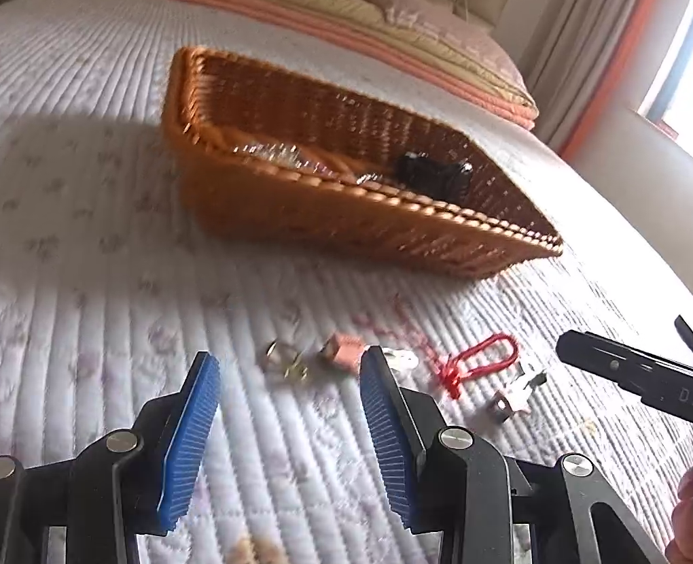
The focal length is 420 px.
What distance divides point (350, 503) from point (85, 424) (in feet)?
0.327

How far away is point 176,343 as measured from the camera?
0.160m

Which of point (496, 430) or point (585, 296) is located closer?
point (496, 430)

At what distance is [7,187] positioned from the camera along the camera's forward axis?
167 mm

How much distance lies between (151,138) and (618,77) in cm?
225.1

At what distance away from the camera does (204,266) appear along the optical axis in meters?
0.199

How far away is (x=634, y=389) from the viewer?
0.558ft

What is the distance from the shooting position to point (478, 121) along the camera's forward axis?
3.324ft

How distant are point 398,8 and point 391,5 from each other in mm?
23

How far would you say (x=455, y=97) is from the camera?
1.230 metres

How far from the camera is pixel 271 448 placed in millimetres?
146

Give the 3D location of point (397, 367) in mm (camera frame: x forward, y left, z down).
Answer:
(207, -26, 43)

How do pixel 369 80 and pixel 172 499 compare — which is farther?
pixel 369 80

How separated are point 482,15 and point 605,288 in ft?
5.932

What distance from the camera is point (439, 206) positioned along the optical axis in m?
0.218

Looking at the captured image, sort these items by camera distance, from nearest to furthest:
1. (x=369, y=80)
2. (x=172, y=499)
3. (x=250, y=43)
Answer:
(x=172, y=499), (x=250, y=43), (x=369, y=80)

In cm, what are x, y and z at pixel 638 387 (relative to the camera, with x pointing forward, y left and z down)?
(16.8, -14.9, 5.4)

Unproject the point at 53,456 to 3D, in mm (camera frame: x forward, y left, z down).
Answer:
(102, 92, 59)

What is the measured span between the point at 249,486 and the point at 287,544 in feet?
0.082

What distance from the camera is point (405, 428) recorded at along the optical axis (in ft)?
0.278

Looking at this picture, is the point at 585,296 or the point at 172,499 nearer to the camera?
the point at 172,499

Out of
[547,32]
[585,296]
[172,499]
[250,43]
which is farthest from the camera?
[547,32]

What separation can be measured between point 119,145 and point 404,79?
0.951 metres
